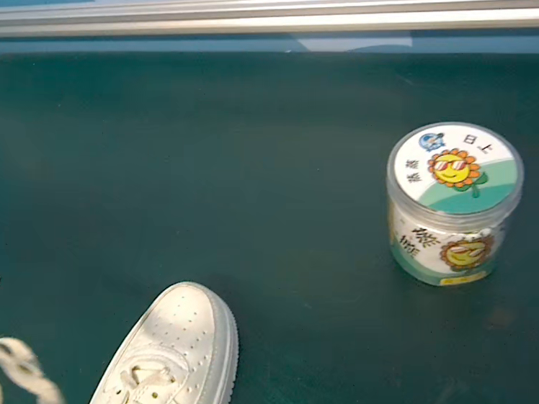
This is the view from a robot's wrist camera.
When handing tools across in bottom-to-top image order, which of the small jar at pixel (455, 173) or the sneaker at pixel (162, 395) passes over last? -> the small jar
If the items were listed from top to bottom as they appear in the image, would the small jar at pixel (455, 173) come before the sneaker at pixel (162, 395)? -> yes
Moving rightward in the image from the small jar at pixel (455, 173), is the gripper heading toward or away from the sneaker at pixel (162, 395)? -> away from
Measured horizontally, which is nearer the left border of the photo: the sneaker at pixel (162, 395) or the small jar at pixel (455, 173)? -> the sneaker
